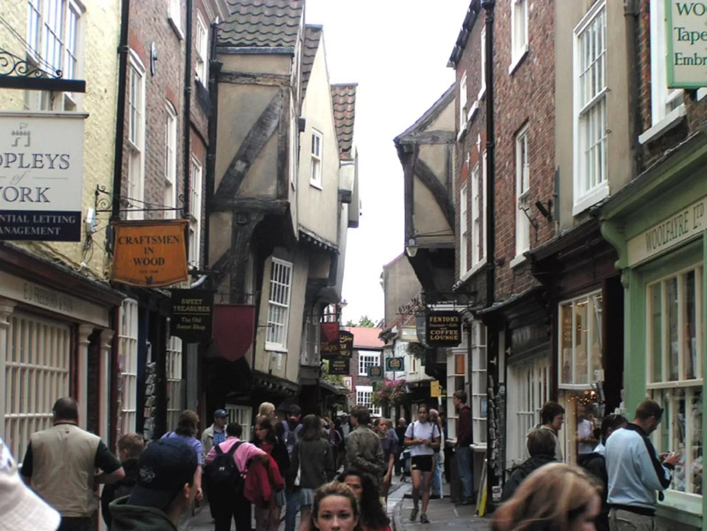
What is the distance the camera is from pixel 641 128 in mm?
10656

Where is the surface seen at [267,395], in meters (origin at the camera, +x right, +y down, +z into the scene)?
(-2.03, 3.05, 27.25)

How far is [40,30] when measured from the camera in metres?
11.4

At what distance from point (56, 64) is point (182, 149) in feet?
23.5

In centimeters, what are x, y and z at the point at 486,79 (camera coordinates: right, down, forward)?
(224, -314, 1956)

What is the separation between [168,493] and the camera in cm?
406

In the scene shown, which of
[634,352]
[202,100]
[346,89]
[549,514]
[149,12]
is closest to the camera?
[549,514]

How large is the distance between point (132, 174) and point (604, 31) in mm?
6888

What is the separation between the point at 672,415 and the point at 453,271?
57.4 feet

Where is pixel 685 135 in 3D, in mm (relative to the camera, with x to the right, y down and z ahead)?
(2681, -1051, 9375)

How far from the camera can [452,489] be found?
21.5m

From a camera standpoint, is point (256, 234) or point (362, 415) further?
point (256, 234)

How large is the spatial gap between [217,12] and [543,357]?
1038cm

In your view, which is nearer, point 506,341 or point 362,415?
point 362,415

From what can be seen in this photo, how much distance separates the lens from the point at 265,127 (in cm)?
2142

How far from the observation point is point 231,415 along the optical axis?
25516mm

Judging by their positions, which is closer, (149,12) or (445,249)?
(149,12)

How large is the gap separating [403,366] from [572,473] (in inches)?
2119

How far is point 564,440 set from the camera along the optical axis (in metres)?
13.9

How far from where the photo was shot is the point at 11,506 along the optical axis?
83.3 inches

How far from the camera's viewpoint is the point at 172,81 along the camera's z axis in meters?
18.3

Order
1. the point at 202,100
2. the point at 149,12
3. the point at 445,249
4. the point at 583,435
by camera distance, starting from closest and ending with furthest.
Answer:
the point at 583,435
the point at 149,12
the point at 202,100
the point at 445,249

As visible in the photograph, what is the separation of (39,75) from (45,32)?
35.8 inches
